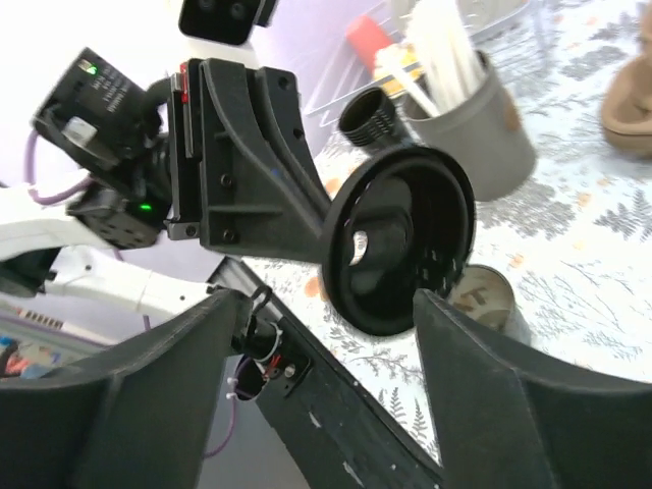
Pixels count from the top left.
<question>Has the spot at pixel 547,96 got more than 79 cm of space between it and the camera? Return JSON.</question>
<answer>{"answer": false}</answer>
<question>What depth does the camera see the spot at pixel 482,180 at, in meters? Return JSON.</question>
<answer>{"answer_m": 0.492}</answer>
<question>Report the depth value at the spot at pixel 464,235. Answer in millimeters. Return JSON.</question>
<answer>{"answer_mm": 190}</answer>
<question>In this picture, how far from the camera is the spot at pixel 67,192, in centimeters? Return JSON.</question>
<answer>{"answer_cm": 34.2}</answer>
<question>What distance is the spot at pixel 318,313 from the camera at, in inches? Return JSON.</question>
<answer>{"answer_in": 24.7}</answer>
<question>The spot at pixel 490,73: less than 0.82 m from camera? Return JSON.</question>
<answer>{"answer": true}</answer>
